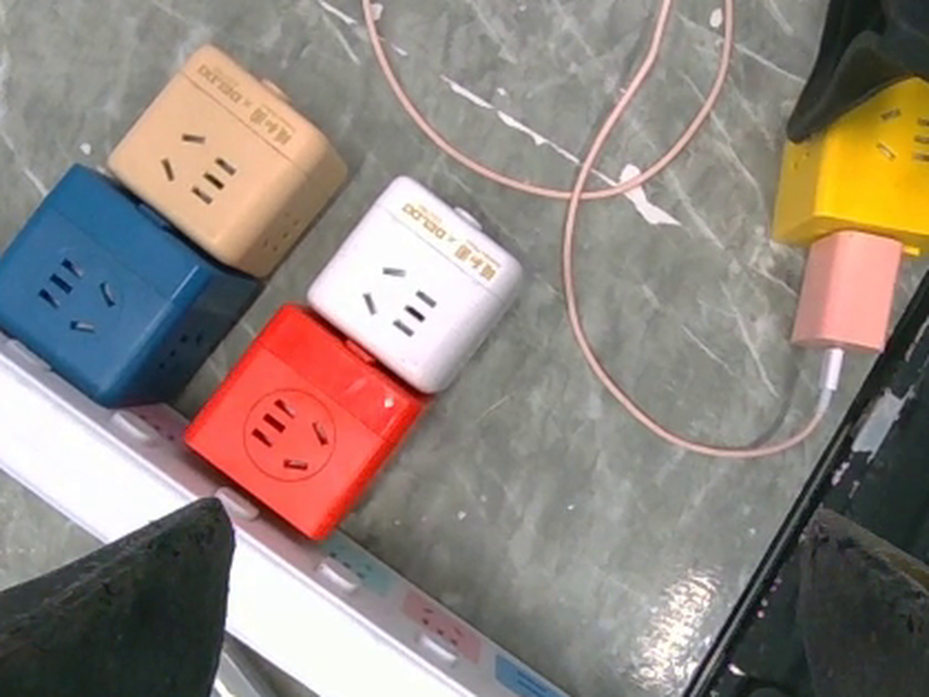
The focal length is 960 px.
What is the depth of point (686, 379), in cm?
39.9
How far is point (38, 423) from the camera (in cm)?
29.8
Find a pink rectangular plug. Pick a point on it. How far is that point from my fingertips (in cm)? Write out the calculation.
Where the fingertips would meet: pixel (515, 525), depth ~ 14.9 cm
Pink rectangular plug: pixel (848, 297), depth ~ 35.6 cm
Ahead = object depth - fingertip depth = 35.6 - 14.9 = 20.7 cm
Right of the fingertips ~ 11.6 cm
Down from the fingertips ~ -6.1 cm
Straight-line distance = sqrt(ahead**2 + right**2 + down**2) = sqrt(20.7**2 + 11.6**2 + (-6.1)**2) = 24.5 cm
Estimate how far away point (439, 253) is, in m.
0.330
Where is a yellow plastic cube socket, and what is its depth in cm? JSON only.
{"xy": [879, 175], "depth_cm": 34.8}
